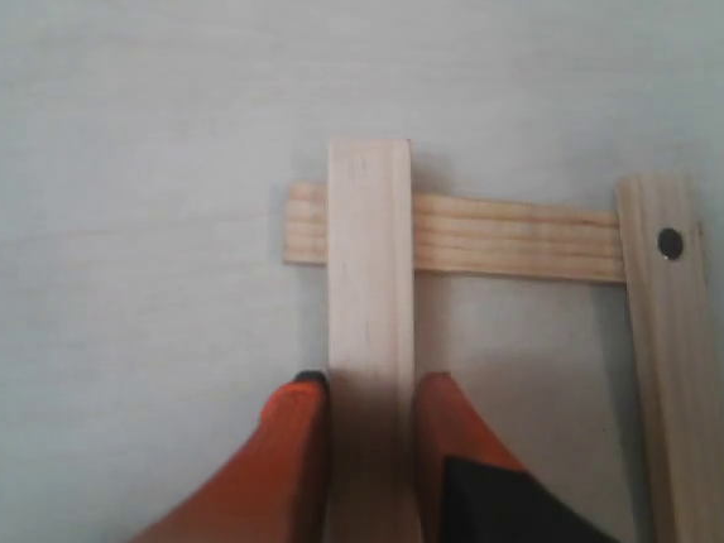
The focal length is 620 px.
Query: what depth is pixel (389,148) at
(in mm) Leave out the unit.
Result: 122
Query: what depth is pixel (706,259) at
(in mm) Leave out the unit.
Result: 173
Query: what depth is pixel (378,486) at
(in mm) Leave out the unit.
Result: 101
